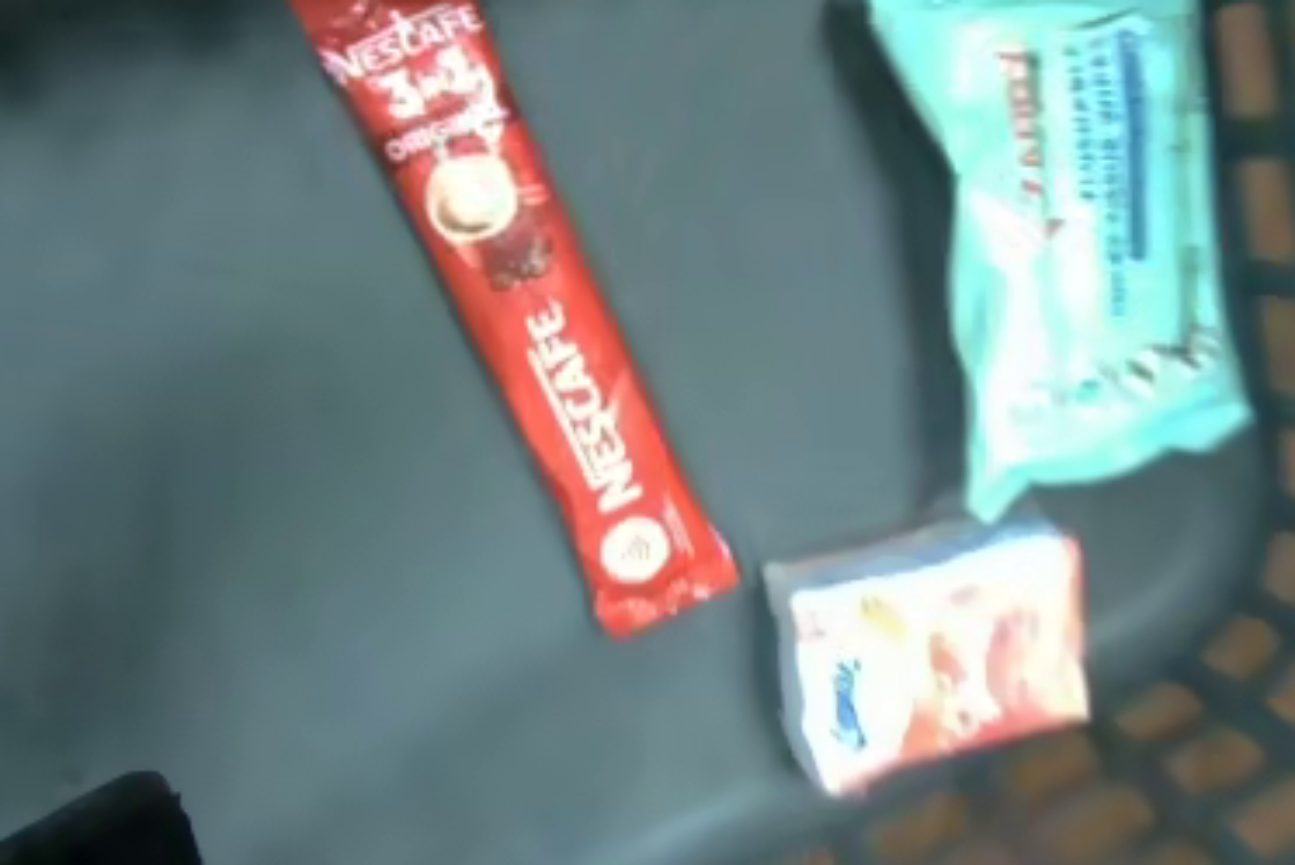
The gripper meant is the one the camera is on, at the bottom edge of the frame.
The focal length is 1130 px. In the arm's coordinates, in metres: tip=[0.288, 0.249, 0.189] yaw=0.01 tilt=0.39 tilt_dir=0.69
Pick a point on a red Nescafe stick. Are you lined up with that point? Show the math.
Red Nescafe stick: pixel (508, 269)
Where the gripper would land: (546, 431)
Offset right in the image ~ -0.007 m
Offset up in the image ~ 0.036 m
Image right, in the arm's axes = (cos(yaw), sin(yaw)) = (cos(0.01), sin(0.01)) = (1.000, 0.010)
Image up, in the arm's axes = (-sin(yaw), cos(yaw)) = (-0.010, 1.000)
Move = offset right * image right + offset up * image up = -0.007 * (1.000, 0.010) + 0.036 * (-0.010, 1.000) = (-0.007, 0.036) m
New position = tip + move = (0.288, 0.249) + (-0.007, 0.036) = (0.281, 0.285) m
Length of the move = sqrt((-0.007)**2 + 0.036**2) = 0.037 m
Lined up (within 0.02 m)? 0.037 >= 0.02, so no
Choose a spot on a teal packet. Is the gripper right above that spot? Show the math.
Teal packet: pixel (1081, 196)
Where the gripper would land: (546, 431)
Offset right in the image ~ 0.124 m
Offset up in the image ~ 0.053 m
Image right, in the arm's axes = (cos(yaw), sin(yaw)) = (cos(0.01), sin(0.01)) = (1.000, 0.010)
Image up, in the arm's axes = (-sin(yaw), cos(yaw)) = (-0.010, 1.000)
Move = offset right * image right + offset up * image up = 0.124 * (1.000, 0.010) + 0.053 * (-0.010, 1.000) = (0.123, 0.054) m
New position = tip + move = (0.288, 0.249) + (0.123, 0.054) = (0.411, 0.303) m
Length of the move = sqrt(0.123**2 + 0.054**2) = 0.134 m
Lined up (within 0.02 m)? 0.134 >= 0.02, so no
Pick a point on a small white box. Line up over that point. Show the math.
Small white box: pixel (935, 654)
Where the gripper would land: (546, 431)
Offset right in the image ~ 0.089 m
Offset up in the image ~ -0.057 m
Image right, in the arm's axes = (cos(yaw), sin(yaw)) = (cos(0.01), sin(0.01)) = (1.000, 0.010)
Image up, in the arm's axes = (-sin(yaw), cos(yaw)) = (-0.010, 1.000)
Move = offset right * image right + offset up * image up = 0.089 * (1.000, 0.010) + (-0.057) * (-0.010, 1.000) = (0.090, -0.056) m
New position = tip + move = (0.288, 0.249) + (0.090, -0.056) = (0.378, 0.193) m
Length of the move = sqrt(0.090**2 + (-0.056)**2) = 0.106 m
Already lined up (within 0.02 m)? 0.106 >= 0.02, so no
